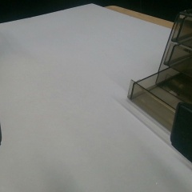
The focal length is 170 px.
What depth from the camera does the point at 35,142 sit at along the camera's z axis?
191 mm

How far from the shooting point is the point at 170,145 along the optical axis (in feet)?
0.656

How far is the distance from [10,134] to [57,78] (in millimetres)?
124

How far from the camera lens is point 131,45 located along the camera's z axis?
15.30 inches

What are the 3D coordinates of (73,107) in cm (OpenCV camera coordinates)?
(-3.2, 1.6, 23.6)

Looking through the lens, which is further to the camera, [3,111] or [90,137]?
[3,111]

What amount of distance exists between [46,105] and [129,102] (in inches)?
4.49

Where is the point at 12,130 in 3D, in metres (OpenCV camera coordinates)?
(-0.103, 0.043, 0.200)

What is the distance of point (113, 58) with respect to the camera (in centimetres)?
34.2

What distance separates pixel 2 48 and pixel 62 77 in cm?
19.4

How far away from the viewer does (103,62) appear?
33.1 cm

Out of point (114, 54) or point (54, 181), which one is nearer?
point (54, 181)

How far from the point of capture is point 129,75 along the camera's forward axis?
0.984ft

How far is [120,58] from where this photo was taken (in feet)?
1.122

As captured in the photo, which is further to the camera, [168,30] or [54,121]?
[168,30]

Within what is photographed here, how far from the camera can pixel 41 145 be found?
18.9 centimetres

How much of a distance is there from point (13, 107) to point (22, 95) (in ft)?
0.089
